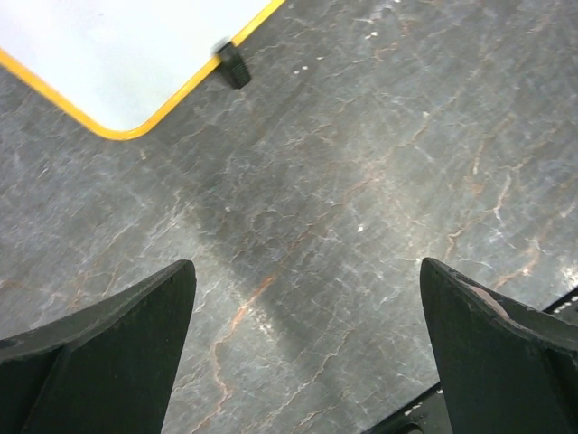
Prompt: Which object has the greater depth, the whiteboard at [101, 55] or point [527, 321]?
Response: whiteboard at [101, 55]

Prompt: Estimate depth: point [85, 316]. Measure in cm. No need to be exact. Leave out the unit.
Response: 9

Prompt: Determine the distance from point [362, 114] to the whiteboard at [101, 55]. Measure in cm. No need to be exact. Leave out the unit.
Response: 18

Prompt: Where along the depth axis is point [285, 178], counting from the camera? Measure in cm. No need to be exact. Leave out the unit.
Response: 30

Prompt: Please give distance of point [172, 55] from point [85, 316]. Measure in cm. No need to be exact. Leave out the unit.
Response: 20

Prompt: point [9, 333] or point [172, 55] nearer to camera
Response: point [172, 55]

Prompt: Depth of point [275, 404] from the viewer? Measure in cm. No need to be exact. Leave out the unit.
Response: 33

